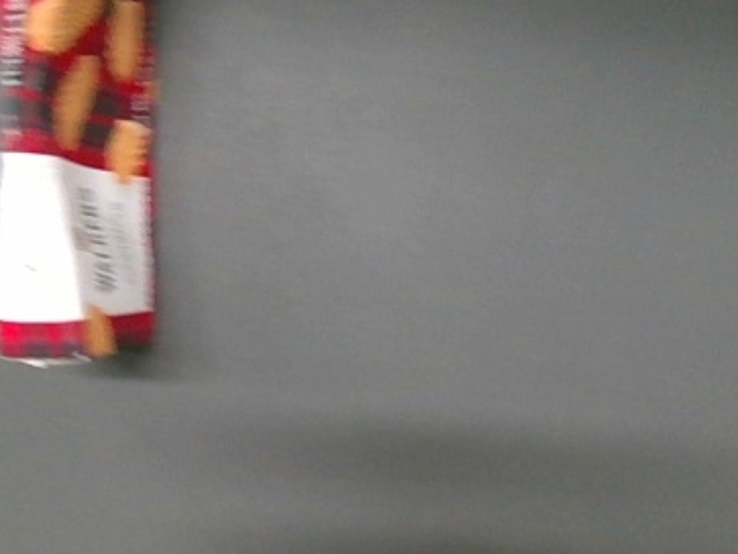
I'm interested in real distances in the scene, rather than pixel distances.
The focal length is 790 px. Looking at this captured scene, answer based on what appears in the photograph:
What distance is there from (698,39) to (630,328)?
0.159 metres

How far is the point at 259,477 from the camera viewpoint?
450mm

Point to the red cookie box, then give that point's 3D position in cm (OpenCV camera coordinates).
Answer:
[74,111], at (-13.8, -7.7, 37.5)

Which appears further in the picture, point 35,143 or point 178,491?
point 178,491

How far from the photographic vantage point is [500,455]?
0.449 metres

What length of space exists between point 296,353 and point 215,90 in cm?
15.3

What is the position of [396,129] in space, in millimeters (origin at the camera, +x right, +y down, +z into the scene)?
(15, -80, 449)

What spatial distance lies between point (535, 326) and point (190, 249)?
200 millimetres

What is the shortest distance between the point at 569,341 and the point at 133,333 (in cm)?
24.1

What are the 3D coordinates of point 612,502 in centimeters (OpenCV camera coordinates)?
(14.0, 13.0, 44.8)

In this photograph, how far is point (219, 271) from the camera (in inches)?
17.73

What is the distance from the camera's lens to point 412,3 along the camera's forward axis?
449 mm

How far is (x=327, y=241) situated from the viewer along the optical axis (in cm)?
45.0

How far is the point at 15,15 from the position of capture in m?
0.350

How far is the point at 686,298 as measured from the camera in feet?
1.468

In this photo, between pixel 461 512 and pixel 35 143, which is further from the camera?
pixel 461 512

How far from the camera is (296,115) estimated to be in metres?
0.450
